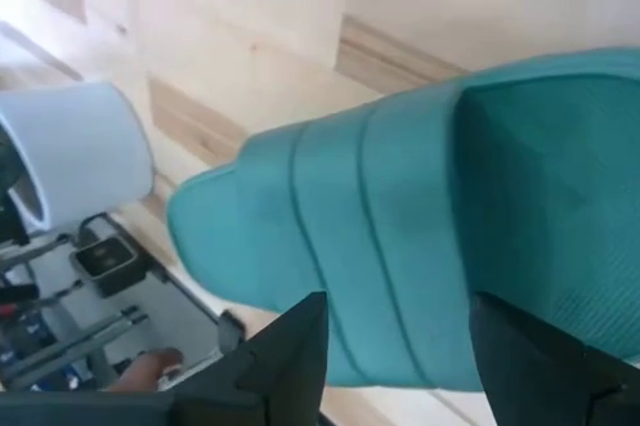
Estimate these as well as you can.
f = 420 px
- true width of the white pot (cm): 8
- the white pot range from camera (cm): 27
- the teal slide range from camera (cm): 12
